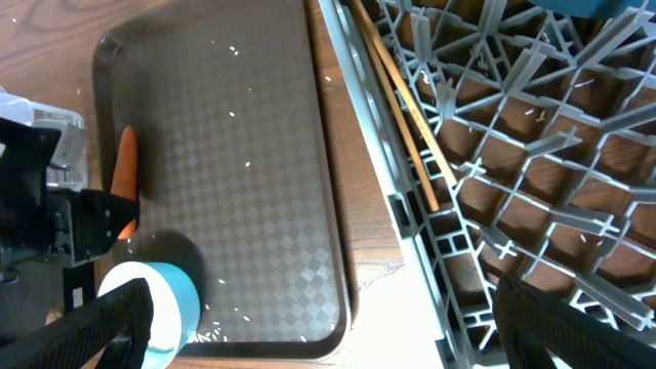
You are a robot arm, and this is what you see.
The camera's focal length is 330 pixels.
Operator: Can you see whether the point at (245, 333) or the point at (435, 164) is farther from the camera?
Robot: Comparing how far the point at (245, 333) and the point at (435, 164) are from the camera, the farther is the point at (245, 333).
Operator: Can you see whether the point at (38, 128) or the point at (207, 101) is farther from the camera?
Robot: Comparing how far the point at (38, 128) and the point at (207, 101) are from the camera, the farther is the point at (207, 101).
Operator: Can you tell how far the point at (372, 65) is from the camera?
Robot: Measured from the camera, the point at (372, 65) is 29.5 centimeters away.
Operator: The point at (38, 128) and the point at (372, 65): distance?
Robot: Straight-line distance, the point at (38, 128) to the point at (372, 65): 29.8 centimeters.
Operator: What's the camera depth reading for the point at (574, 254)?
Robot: The point at (574, 254) has a depth from the camera of 26.4 centimeters.
